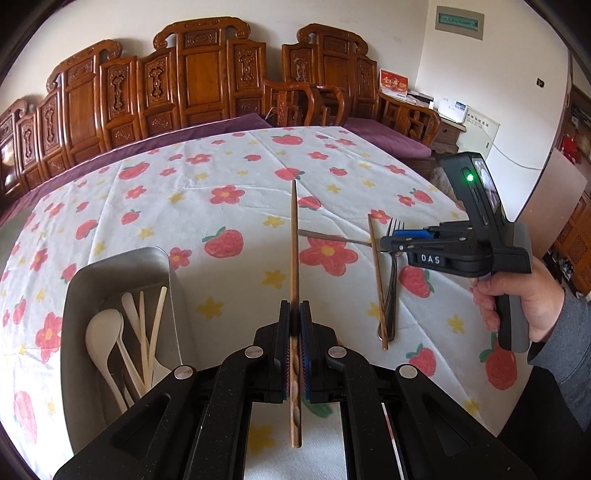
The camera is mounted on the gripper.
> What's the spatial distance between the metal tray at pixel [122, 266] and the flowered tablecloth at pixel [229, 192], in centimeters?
Estimated: 20.9cm.
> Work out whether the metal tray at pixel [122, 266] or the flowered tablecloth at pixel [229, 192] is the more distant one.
I think the flowered tablecloth.
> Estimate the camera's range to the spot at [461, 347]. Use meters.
That's 0.188m.
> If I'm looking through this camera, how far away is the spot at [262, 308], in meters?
About 0.212m.
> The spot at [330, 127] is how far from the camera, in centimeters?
Its depth is about 65.1cm.
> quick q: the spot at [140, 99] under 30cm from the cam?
no
